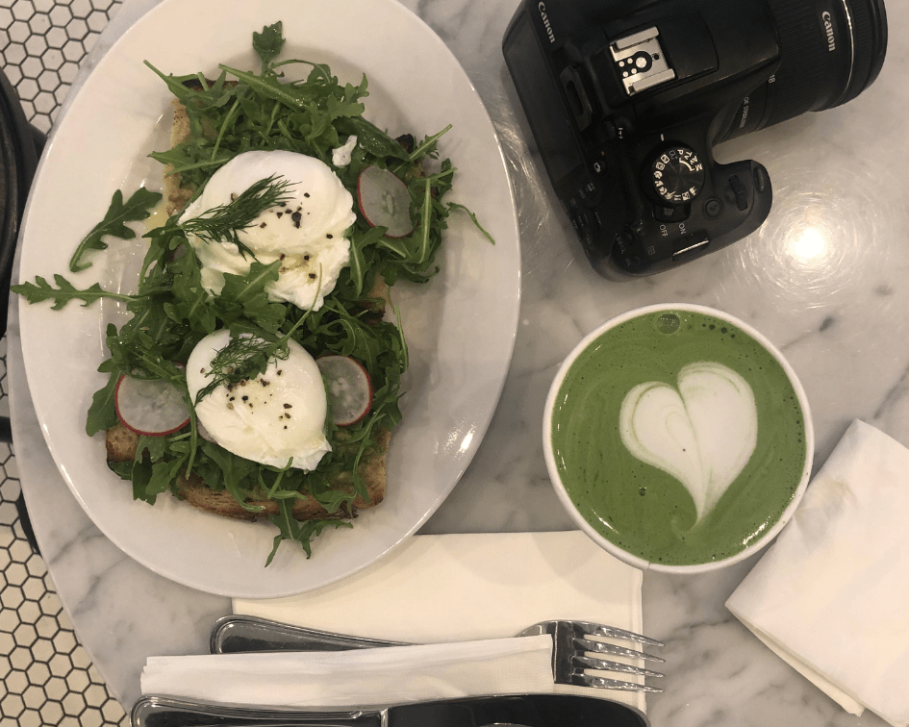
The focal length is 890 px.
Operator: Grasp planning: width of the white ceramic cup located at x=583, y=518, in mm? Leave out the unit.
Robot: 93
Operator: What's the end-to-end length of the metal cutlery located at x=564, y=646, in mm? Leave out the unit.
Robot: 184
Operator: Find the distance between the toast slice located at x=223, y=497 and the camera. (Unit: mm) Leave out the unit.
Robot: 371
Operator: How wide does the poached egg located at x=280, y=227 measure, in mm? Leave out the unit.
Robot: 65
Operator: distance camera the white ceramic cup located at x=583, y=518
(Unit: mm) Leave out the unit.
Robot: 313
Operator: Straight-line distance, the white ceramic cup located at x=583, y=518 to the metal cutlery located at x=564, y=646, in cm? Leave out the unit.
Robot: 8.2
